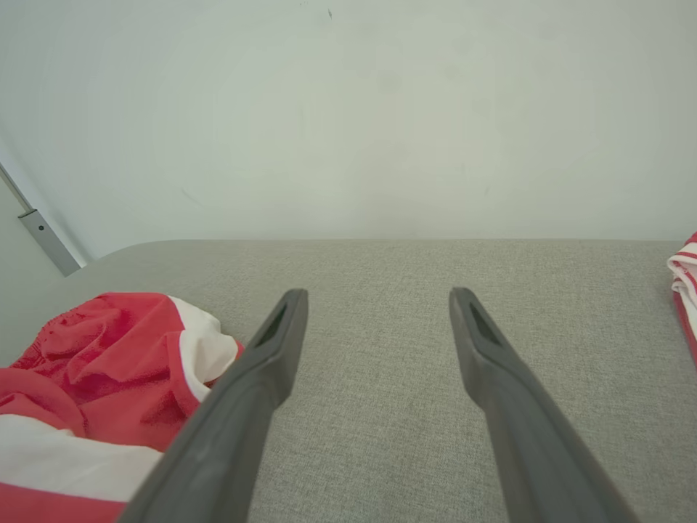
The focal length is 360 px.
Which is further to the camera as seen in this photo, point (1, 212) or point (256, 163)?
point (1, 212)

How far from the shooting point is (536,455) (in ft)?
0.194

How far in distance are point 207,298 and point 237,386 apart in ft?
1.032

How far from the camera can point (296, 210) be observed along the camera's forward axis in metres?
0.628

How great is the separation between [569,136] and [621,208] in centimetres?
11.6

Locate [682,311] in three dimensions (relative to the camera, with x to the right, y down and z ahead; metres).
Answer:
(0.220, 0.034, 0.207)

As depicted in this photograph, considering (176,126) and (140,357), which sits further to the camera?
(176,126)

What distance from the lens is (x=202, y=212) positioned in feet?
2.389

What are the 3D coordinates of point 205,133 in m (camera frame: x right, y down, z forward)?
(-0.238, -0.214, 0.619)

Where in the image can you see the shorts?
[107,342]

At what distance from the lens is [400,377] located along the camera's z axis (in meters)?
0.225

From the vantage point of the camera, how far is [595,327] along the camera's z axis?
220 mm

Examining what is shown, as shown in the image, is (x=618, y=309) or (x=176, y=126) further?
(x=176, y=126)

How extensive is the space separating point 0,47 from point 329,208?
0.730 m

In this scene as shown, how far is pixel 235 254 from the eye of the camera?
46.0cm

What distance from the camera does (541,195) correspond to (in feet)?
1.457

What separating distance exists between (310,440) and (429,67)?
0.418 m

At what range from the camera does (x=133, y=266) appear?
1.651 ft
